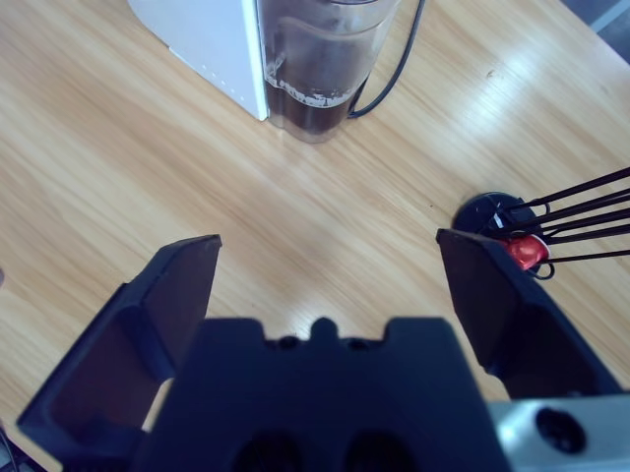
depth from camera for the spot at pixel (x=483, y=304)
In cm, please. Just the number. 9.4
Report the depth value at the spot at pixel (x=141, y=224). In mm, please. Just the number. 282
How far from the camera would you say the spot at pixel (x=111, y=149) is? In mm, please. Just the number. 285
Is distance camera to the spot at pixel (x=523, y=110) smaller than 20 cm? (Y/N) N
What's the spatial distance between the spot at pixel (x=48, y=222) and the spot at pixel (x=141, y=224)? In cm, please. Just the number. 8.3
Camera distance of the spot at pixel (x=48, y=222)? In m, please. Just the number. 0.270
